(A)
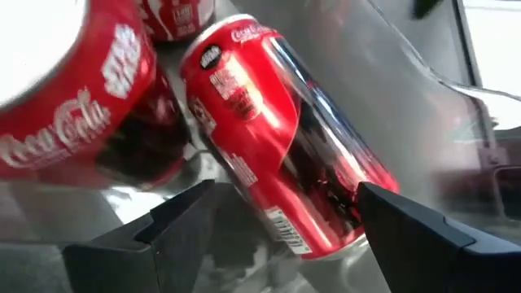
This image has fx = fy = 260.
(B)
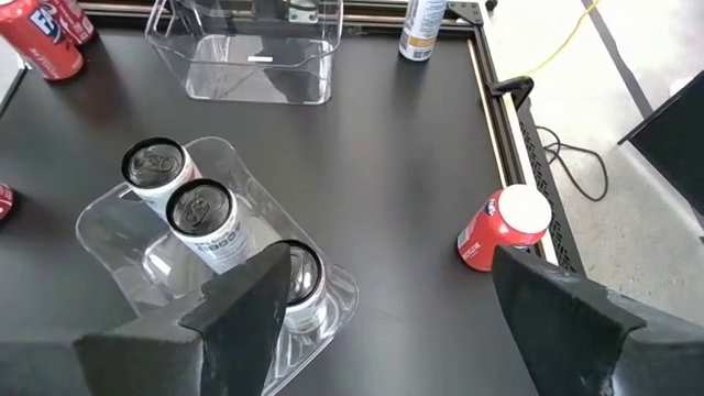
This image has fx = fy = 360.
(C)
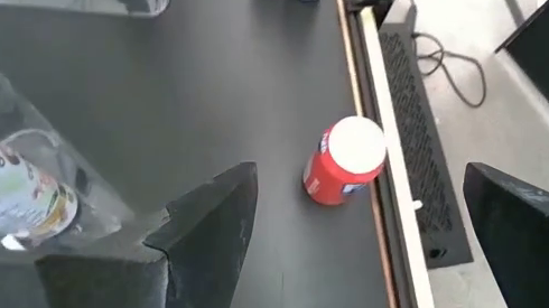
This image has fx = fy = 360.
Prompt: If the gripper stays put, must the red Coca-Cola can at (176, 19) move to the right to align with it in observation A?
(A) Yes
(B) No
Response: (A)

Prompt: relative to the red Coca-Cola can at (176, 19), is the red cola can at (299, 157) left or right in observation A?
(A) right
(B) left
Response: (A)

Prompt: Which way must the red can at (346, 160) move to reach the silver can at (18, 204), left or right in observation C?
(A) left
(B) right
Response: (A)

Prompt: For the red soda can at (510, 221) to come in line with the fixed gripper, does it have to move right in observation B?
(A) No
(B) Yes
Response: (A)

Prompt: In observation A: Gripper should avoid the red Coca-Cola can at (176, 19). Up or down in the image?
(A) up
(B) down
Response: (B)

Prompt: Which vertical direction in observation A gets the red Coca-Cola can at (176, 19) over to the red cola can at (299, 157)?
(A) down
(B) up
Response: (A)

